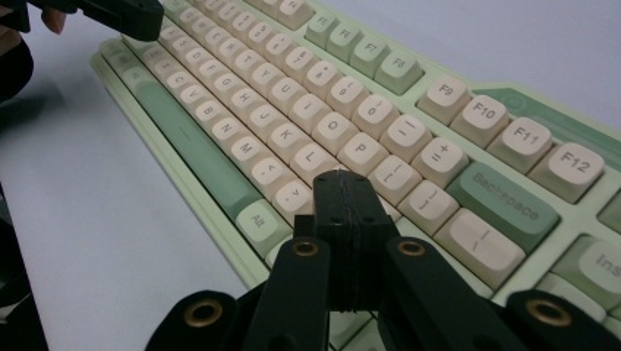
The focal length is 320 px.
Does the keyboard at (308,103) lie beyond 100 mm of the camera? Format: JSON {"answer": true}
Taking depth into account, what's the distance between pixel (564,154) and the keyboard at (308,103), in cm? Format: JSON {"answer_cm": 11.1}
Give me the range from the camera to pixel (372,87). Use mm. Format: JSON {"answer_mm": 165}
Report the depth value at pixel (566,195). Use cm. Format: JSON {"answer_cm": 12.0}
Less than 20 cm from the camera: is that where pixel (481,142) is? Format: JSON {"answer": true}
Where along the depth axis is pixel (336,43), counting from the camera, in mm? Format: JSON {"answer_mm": 177}
